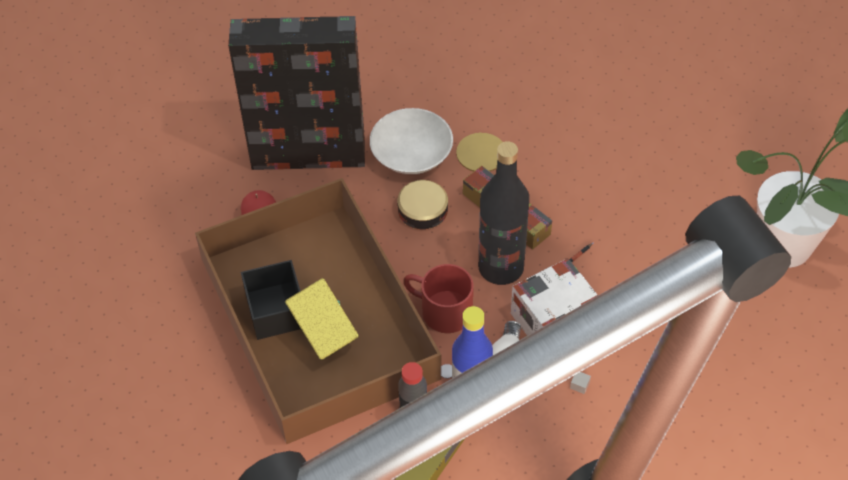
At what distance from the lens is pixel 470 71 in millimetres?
2485

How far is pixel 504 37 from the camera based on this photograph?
2.53 metres

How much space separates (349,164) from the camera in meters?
2.35

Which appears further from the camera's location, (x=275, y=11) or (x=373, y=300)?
(x=275, y=11)

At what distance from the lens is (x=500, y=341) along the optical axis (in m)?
2.08

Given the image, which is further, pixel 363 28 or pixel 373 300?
pixel 363 28

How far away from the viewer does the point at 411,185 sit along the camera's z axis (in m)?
2.29

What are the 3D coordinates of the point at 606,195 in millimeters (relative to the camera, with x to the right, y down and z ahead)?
(313, -76, 2311)

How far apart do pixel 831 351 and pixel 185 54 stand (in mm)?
1269

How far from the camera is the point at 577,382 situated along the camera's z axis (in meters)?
2.08

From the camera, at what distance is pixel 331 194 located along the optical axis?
7.416 feet

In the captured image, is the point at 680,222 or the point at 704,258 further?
the point at 680,222

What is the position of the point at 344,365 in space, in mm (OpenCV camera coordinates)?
(-125, 197, 2118)

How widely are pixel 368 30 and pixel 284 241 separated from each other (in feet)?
1.67

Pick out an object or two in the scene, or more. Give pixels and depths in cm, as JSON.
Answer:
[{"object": "block", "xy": [580, 382], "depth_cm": 207.5}, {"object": "box", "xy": [299, 91], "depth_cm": 219.3}]

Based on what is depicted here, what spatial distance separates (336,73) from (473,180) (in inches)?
11.97

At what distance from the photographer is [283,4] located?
2594mm

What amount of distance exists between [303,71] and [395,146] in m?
0.28
